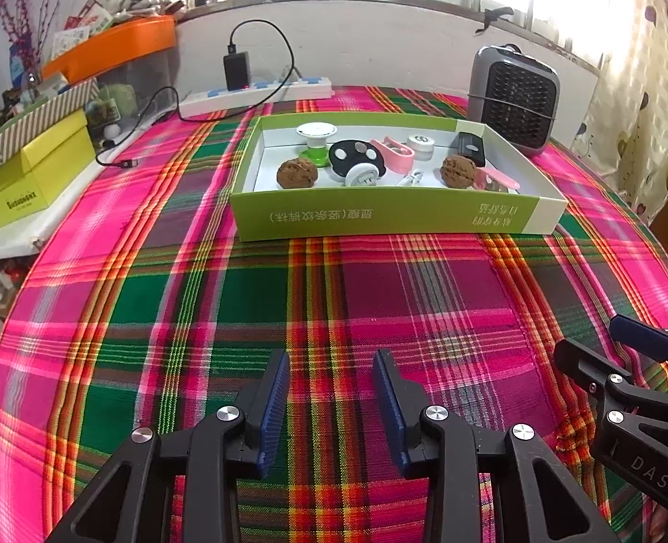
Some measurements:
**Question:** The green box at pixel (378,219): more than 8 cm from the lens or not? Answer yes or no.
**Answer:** yes

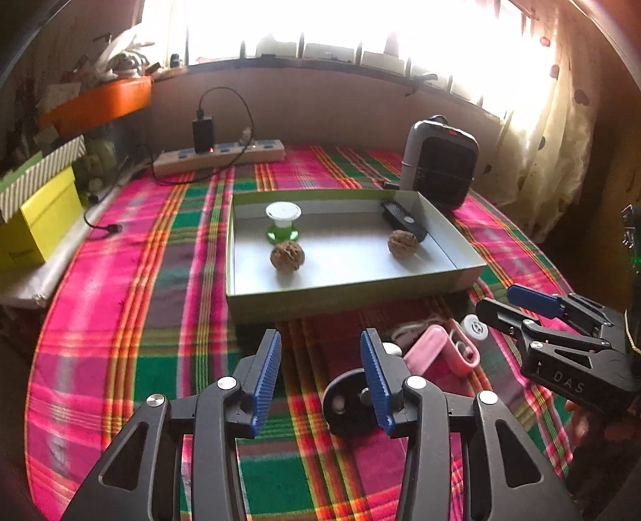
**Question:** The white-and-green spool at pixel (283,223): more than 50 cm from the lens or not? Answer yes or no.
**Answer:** no

